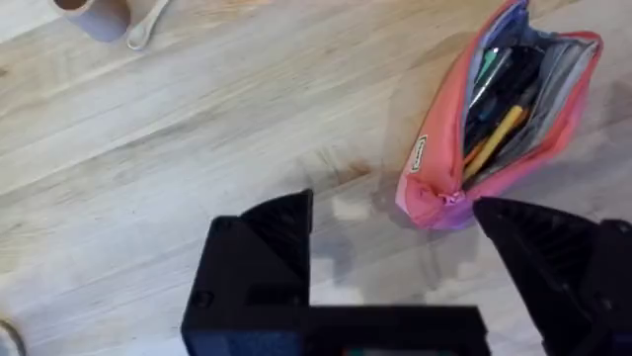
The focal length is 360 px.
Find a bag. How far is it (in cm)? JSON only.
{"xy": [435, 198], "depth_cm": 30.9}
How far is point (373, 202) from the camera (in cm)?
39.1
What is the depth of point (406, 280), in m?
0.382
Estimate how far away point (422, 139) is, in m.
0.355
